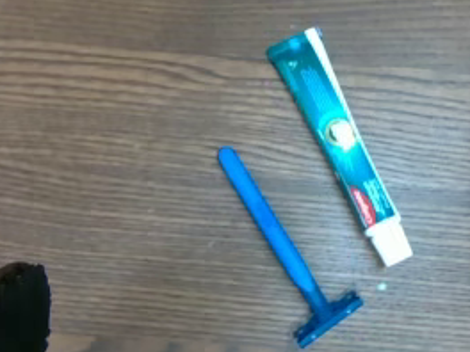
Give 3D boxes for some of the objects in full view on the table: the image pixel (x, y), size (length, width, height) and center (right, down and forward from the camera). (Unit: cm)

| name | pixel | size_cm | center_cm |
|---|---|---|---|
| blue razor | [328, 315] | [11.0, 3.7, 1.6] | [2.0, 3.5, 31.9] |
| toothpaste tube | [303, 63] | [13.9, 2.9, 2.2] | [5.8, -1.7, 32.1] |

